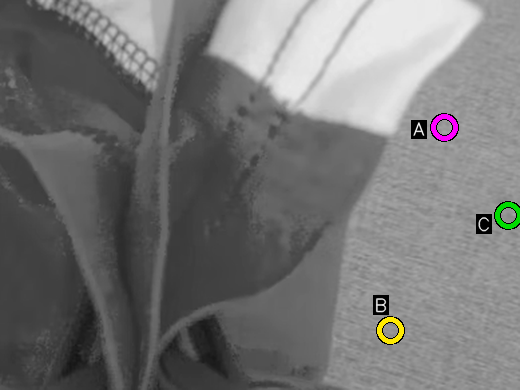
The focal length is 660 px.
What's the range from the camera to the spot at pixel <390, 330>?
about 219 millimeters
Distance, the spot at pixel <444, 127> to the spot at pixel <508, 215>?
about 35 millimeters
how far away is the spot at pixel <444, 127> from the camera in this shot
about 228 millimeters
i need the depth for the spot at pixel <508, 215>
about 231 millimeters
